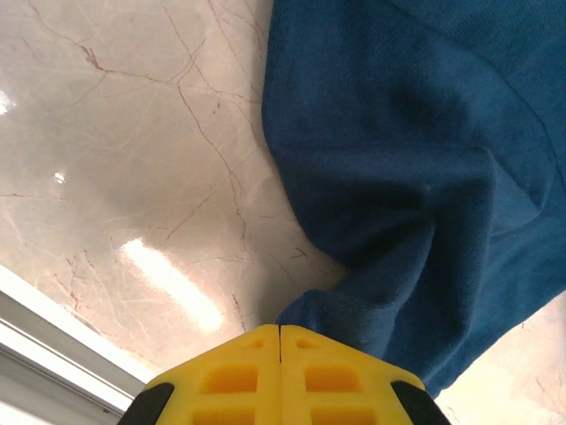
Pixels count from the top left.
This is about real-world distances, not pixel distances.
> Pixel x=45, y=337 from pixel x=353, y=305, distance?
approx. 10.0 centimetres
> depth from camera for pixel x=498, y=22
approx. 10.9 centimetres
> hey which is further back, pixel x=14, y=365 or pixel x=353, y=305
pixel x=14, y=365
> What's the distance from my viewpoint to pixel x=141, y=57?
approx. 8.5 centimetres
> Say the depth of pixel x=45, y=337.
approx. 11.3 centimetres
